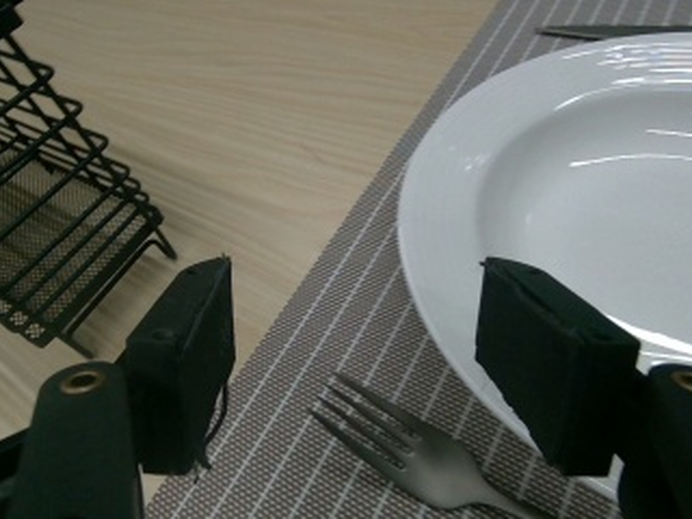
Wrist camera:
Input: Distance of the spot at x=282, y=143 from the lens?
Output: 28.3cm.
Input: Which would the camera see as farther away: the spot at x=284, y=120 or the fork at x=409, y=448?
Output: The spot at x=284, y=120.
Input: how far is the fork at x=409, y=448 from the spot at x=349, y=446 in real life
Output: 2.2cm.
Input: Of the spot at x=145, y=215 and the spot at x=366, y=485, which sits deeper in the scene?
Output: The spot at x=145, y=215.
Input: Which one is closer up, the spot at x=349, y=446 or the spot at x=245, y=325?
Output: The spot at x=349, y=446.
